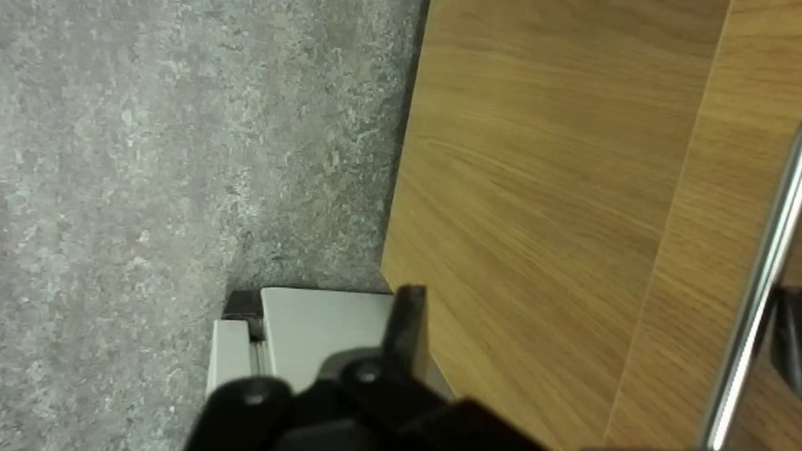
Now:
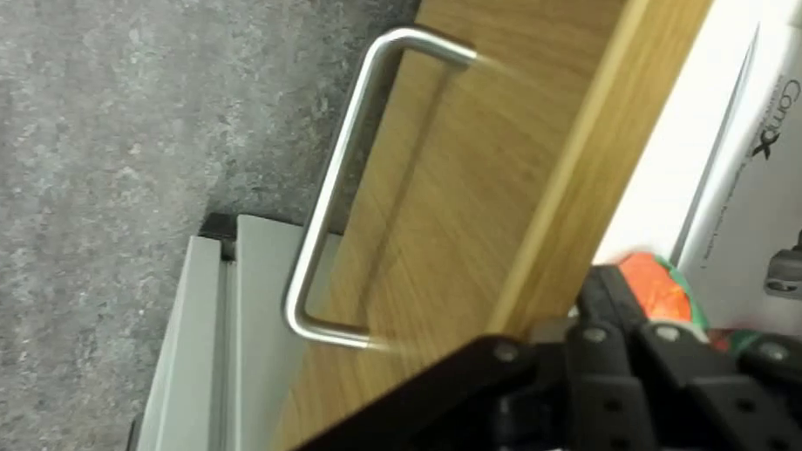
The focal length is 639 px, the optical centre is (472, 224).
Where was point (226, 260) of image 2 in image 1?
[255, 341]
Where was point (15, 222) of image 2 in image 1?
[26, 334]
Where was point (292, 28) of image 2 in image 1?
[291, 83]
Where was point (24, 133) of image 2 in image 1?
[25, 237]
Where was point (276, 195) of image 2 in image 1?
[298, 262]
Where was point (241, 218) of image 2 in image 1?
[265, 292]
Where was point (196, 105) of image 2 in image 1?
[202, 179]
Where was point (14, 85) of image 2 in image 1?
[7, 189]
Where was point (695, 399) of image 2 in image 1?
on the gripper
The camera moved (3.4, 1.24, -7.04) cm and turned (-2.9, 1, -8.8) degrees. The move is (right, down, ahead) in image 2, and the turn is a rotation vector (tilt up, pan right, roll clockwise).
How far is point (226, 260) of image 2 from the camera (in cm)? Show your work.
In image 1: (255, 341)
Lens distortion: small
With the camera's turn undone = (255, 341) rotated by (2.9, -1, 8.8) degrees = (231, 273)
Disparity in y = 273 − 260 = 13 px
Pixels from centre = 273 − 224 = 49 px
Depth = (focal length × move down − pixels from centre × move ahead) ÷ disparity = (639 × 1.24 − 49 × (-7.04)) ÷ 13 = (792.36 − (-344.96)) ÷ 13 = 1137.32 ÷ 13 = 87.5 cm
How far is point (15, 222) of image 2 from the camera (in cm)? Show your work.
In image 1: (26, 334)
Lens distortion: small
With the camera's turn undone = (26, 334) rotated by (2.9, -1, 8.8) degrees = (2, 232)
Disparity in x = 2 − 15 = -13 px
Pixels from centre = 2 − 472 = -470 px
Depth = (focal length × move right − pixels from centre × move ahead) ÷ disparity = (639 × 3.4 − (-470) × (-7.04)) ÷ (-13) = (2172.6 − 3308.8) ÷ (-13) = -1136.2 ÷ (-13) = 87.4 cm
